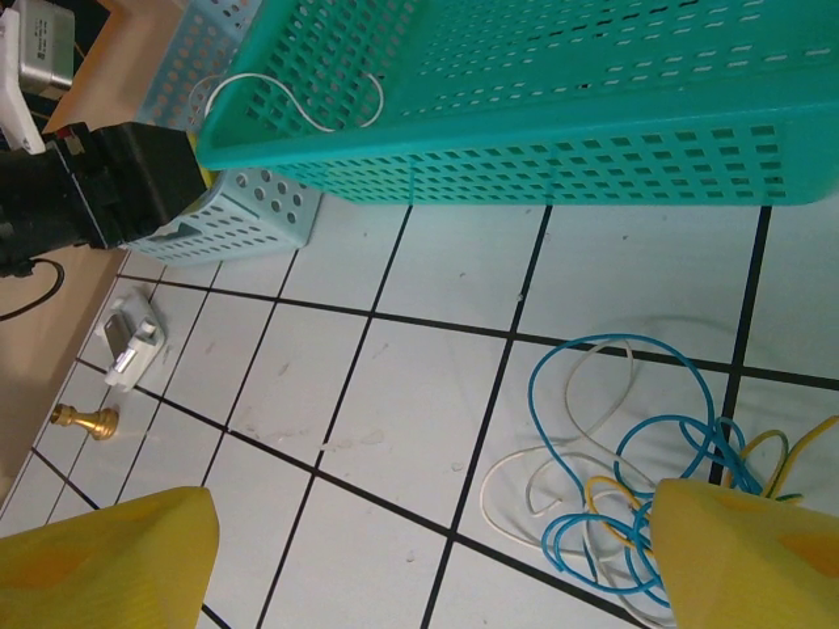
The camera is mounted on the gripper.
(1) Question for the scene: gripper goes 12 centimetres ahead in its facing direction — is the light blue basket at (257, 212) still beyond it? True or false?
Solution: true
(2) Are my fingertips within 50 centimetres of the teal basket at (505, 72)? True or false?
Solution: true
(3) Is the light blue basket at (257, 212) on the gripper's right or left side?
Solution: left
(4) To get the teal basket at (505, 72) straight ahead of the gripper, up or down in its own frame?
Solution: up
